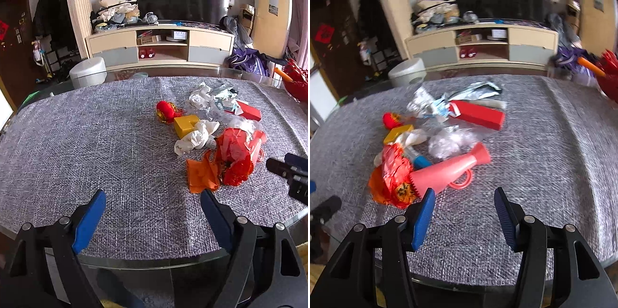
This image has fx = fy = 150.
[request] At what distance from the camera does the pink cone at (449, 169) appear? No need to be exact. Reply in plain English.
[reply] The pink cone at (449, 169) appears at a camera distance of 6 inches.
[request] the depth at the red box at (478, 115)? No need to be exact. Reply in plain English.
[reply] The red box at (478, 115) is at a depth of 7 inches.
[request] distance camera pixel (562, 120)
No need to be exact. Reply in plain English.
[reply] Pixel (562, 120) sits 8 inches from the camera.
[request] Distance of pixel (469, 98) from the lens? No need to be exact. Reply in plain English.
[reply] Pixel (469, 98) sits 9 inches from the camera.
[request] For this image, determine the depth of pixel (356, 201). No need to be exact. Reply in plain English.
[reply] From the look of it, pixel (356, 201) is 7 inches from the camera.
